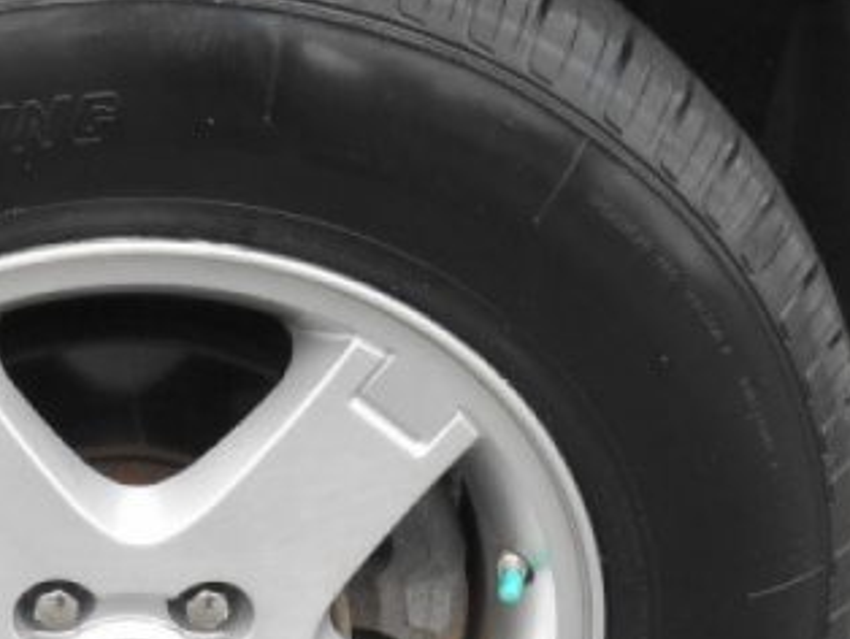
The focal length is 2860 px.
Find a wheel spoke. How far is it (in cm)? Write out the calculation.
Pixel: (312, 477)
Endpoints: (201, 575), (415, 385)
Size in pixels = √((415 - 201)² + (575 - 385)²) = 286 px
Physical size ≈ 12.9 cm
Depth = focal length × physical size / size in pixels = 2860 × 12.9 / 286 = 129.0 cm
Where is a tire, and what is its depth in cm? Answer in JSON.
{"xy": [169, 128], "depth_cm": 120.6}
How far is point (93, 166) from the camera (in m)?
1.21
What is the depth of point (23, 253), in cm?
122.9
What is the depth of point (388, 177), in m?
1.22
